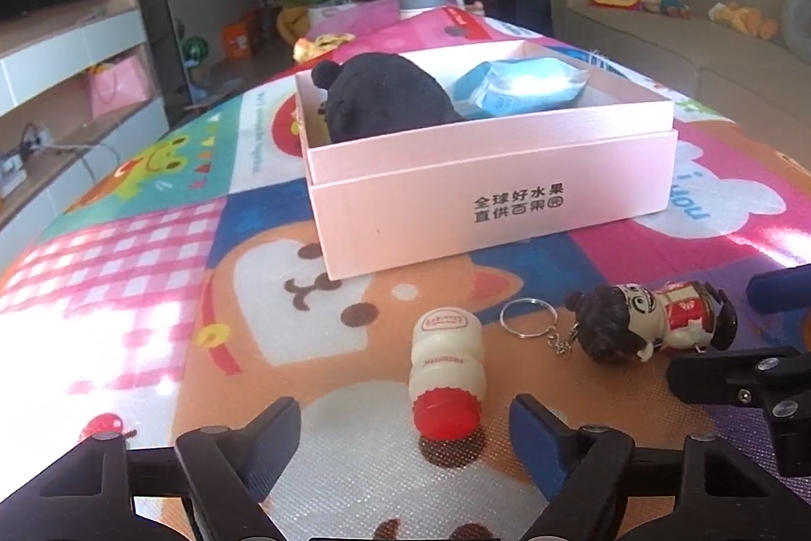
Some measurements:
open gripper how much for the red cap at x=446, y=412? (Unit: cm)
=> About 2.2 centimetres
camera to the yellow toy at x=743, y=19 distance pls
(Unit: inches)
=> About 47.8 inches
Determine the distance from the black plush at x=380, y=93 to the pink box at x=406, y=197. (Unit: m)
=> About 0.065 metres
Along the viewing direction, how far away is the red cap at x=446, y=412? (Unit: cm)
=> About 15.1 centimetres
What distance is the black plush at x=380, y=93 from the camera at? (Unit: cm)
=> About 24.3 centimetres
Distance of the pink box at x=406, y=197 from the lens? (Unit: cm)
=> About 22.1 centimetres
